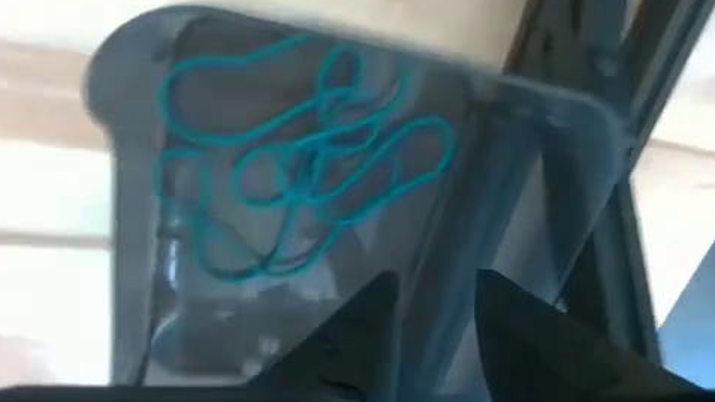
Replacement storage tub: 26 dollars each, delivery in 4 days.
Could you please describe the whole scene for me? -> A smoky grey translucent bin holds a loose, tangled teal-green cord or band. Black gripper fingers reach in from the bottom edge, and dark rails stand to the right. The background is pale and bright, and the picture is a little blurry.
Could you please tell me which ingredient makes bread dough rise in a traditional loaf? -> Yeast
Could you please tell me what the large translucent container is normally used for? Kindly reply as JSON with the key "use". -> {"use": "holding or storing items"}
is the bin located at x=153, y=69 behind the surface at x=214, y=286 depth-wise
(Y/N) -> N.
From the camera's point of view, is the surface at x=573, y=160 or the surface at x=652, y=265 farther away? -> The surface at x=652, y=265.
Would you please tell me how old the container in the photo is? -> Sorry, I can't tell its age.
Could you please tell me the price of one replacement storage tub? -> 26 dollars
